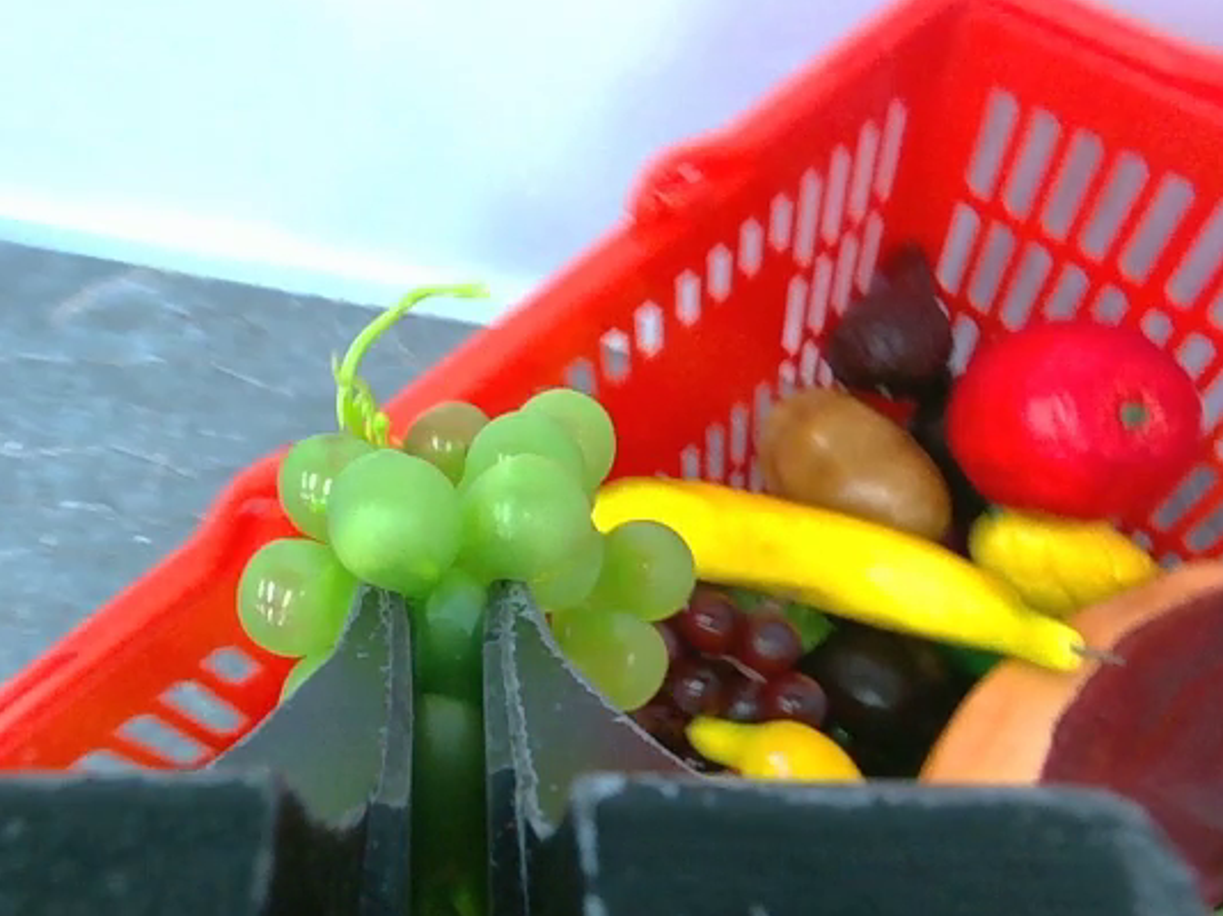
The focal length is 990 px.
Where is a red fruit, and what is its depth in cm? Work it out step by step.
Pixel: (1072, 415)
Opposite edges: (1059, 519), (1087, 322)
Apparent size = √((1087 − 1059)² + (519 − 322)²) = 199 px
Actual size ≈ 6.9 cm
Distance from the camera = focal length × actual size ÷ apparent size = 990 × 6.9 ÷ 199 = 34.3 cm
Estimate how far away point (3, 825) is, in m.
0.032
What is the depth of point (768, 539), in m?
0.351
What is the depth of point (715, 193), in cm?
31.1
